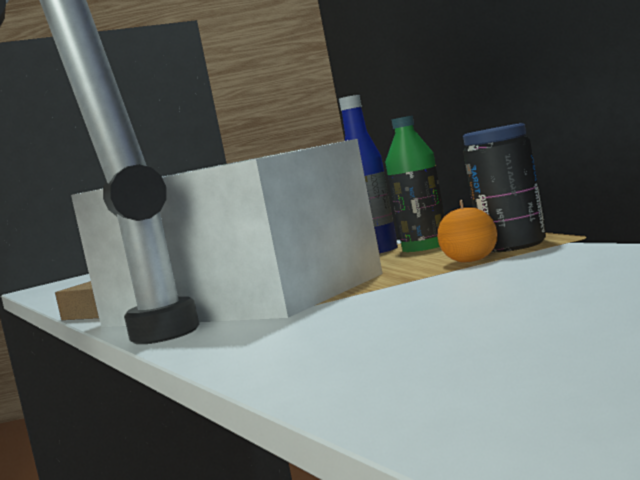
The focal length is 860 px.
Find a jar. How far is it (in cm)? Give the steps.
Location: (505, 185)
Opposite edges: (493, 128), (514, 250)
Span in pixels = √((514 − 493)² + (250 − 128)²) = 124 px
Physical span ≈ 15.0 cm
Depth = focal length × physical span / span in pixels = 860 × 15.0 / 124 = 104.0 cm
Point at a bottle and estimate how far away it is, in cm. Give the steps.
Location: (414, 188)
Opposite edges: (402, 118), (426, 249)
Span in pixels = √((426 − 402)² + (249 − 118)²) = 133 px
Physical span ≈ 18.5 cm
Depth = focal length × physical span / span in pixels = 860 × 18.5 / 133 = 119.6 cm
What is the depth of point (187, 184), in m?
0.956
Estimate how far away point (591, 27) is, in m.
1.360
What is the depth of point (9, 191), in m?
1.722
